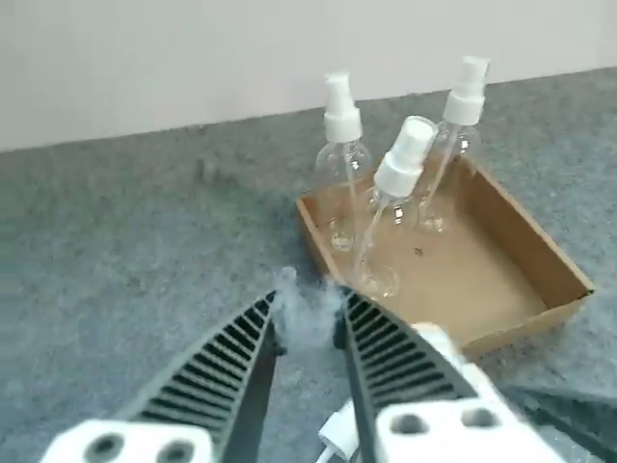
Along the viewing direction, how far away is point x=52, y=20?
370 mm.
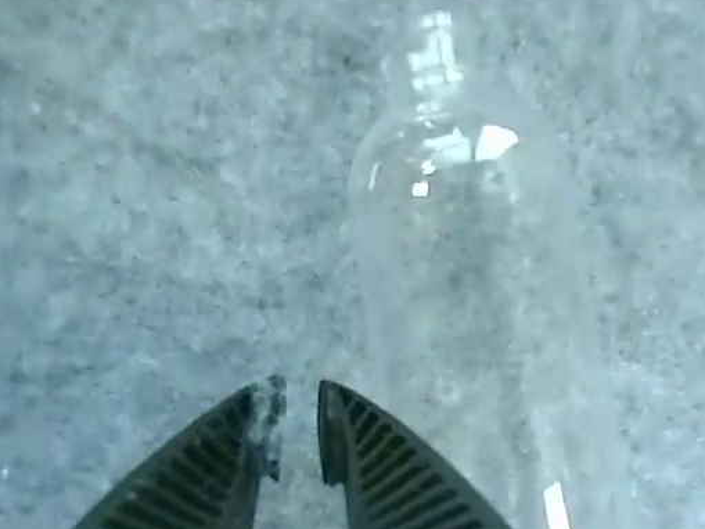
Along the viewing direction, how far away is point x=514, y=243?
142 mm.
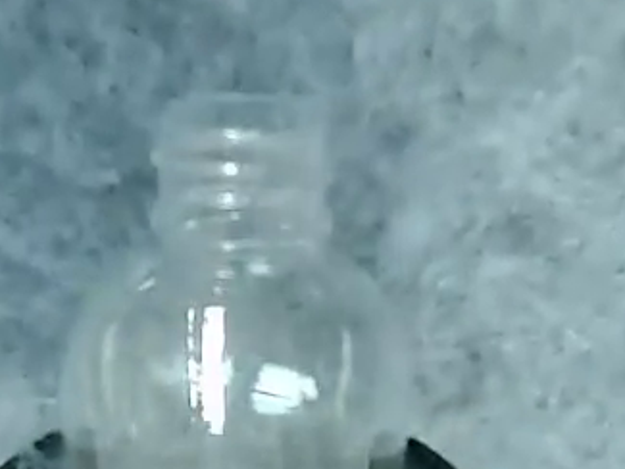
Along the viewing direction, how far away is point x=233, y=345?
112 mm.
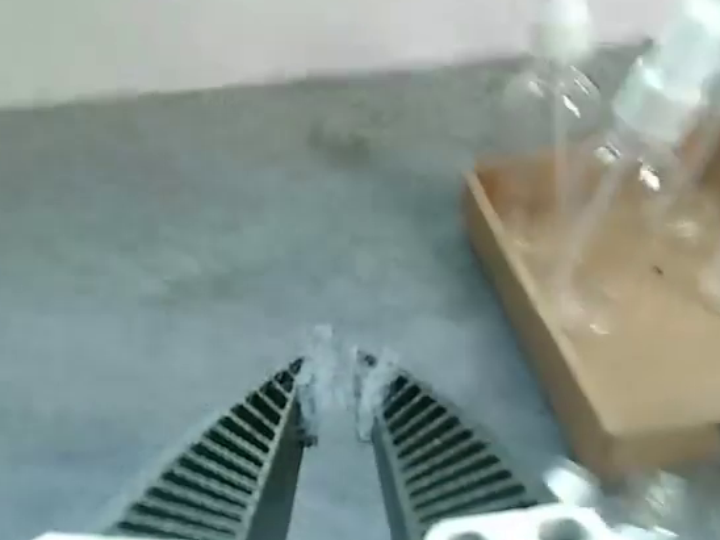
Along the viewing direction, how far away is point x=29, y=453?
264 mm.
